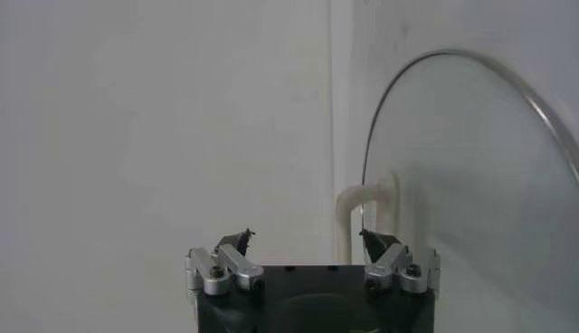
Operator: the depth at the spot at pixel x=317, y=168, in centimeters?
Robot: Roughly 59.4 centimeters from the viewpoint.
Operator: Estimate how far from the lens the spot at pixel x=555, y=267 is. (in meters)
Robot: It's about 0.125 meters away.
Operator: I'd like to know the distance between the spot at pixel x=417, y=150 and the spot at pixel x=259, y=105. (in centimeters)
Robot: About 36.7 centimeters, straight-line.
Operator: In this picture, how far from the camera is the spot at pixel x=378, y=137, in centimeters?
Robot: I'd say 33.0 centimeters.
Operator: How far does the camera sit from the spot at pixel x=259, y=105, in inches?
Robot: About 21.9 inches from the camera.
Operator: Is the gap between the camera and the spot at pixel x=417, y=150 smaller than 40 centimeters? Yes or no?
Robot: yes
